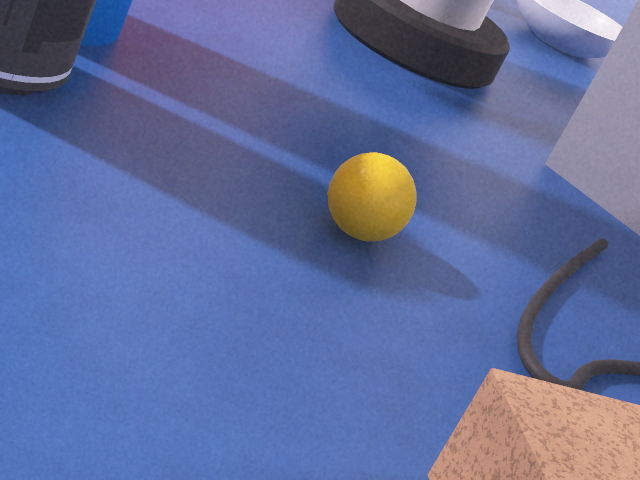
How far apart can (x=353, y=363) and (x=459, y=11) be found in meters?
0.446

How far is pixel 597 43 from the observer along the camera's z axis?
3.560ft

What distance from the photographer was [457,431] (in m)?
0.435

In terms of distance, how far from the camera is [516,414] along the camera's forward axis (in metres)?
0.404

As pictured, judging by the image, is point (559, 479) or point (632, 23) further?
point (632, 23)

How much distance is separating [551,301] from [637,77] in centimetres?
21.0

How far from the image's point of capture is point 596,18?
1173 millimetres

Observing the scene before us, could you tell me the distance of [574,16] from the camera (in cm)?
117.8

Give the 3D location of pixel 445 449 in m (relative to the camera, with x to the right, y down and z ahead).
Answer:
(0.045, 0.075, 0.439)

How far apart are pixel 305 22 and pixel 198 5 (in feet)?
0.315

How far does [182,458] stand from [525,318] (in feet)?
0.774

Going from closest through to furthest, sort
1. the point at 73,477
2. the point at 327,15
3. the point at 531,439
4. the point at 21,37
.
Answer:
the point at 73,477
the point at 531,439
the point at 21,37
the point at 327,15

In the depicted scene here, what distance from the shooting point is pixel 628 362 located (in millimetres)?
587

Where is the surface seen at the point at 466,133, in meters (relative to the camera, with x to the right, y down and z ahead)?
(0.096, -0.070, 0.802)

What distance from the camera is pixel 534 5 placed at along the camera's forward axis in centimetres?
109.1

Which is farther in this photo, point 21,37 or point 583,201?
point 583,201

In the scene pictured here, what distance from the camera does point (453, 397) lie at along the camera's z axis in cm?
50.3
